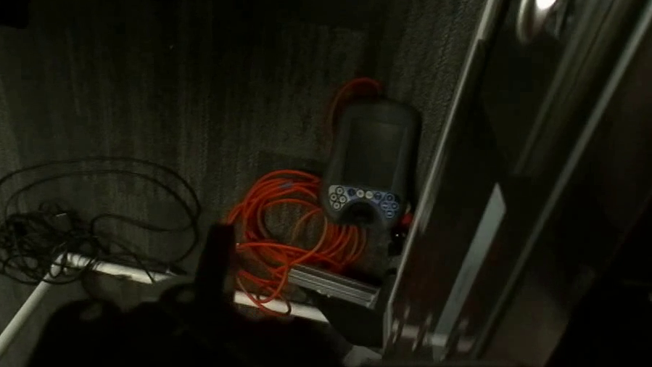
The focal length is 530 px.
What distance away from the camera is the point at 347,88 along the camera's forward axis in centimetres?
106.6

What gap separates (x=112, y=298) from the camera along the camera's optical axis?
1488mm

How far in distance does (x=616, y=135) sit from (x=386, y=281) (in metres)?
1.046

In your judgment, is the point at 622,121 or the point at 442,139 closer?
the point at 622,121

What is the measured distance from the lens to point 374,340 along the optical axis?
54.28 inches

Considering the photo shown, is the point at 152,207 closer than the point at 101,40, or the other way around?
the point at 101,40

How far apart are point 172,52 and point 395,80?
0.447 meters

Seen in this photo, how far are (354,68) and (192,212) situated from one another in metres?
0.545

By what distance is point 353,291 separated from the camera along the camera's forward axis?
1232 mm

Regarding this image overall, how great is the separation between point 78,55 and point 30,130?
25.9cm

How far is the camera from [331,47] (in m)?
1.016

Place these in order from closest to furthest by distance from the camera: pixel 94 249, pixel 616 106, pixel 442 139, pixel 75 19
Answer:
pixel 616 106 → pixel 442 139 → pixel 75 19 → pixel 94 249

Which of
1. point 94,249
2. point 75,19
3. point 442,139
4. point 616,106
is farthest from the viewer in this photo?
point 94,249

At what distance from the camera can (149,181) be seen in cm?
124.4

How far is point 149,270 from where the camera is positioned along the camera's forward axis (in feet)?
4.611

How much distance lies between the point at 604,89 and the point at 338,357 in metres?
1.446

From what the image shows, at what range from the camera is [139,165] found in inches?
47.96

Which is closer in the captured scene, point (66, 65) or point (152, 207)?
point (66, 65)

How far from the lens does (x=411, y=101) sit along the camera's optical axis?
1075 mm

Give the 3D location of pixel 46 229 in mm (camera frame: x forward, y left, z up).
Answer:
(1340, 732, -121)

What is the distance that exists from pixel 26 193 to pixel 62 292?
1.147 feet

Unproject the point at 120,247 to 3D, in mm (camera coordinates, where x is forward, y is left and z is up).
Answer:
(1380, 547, -172)

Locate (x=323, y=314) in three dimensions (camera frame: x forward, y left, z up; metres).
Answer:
(1.401, 0.010, -0.341)
